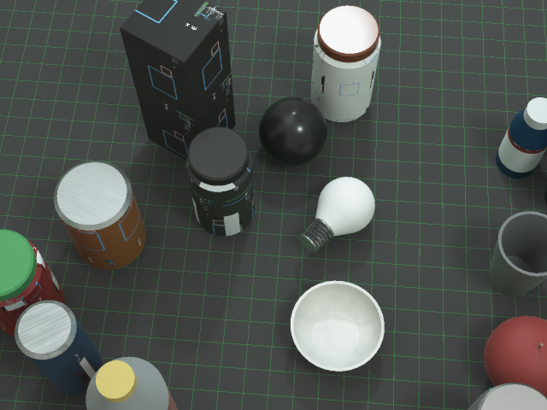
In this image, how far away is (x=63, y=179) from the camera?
838mm

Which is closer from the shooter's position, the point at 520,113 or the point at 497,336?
the point at 497,336

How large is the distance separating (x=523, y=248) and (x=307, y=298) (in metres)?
0.229

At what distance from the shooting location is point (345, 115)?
3.194 feet

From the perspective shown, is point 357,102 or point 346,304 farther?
point 357,102

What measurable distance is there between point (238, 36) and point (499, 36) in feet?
1.017

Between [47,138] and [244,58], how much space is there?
244mm

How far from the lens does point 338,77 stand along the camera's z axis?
35.69 inches

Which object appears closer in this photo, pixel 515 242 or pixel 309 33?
pixel 515 242

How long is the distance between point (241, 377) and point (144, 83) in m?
0.306

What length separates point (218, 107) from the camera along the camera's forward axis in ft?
2.999

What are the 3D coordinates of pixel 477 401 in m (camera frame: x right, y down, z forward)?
(0.173, 0.166, 0.745)

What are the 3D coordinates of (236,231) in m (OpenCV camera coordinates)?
(-0.039, 0.027, 0.921)

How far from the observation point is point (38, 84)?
39.95 inches

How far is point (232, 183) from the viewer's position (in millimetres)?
831

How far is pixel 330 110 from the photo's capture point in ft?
3.178

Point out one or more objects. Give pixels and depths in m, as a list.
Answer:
- bottle [524, 141]: 0.895 m
- bowl [337, 325]: 0.886 m

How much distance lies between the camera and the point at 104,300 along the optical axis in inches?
35.53
